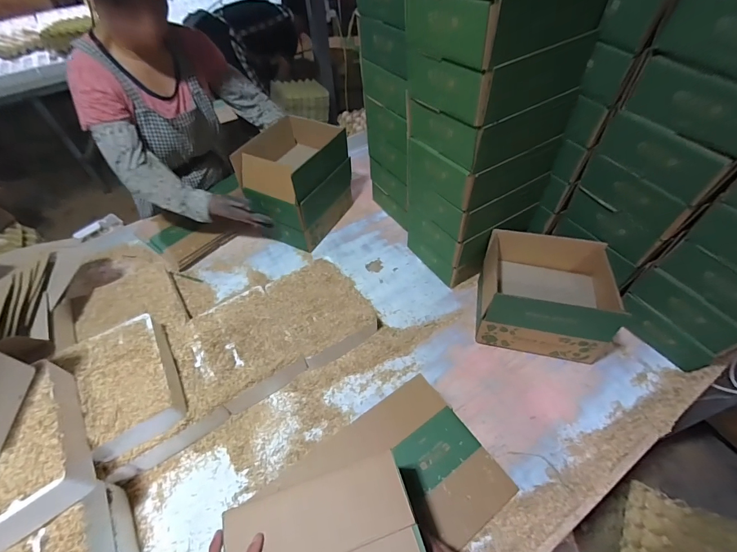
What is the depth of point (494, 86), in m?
0.611
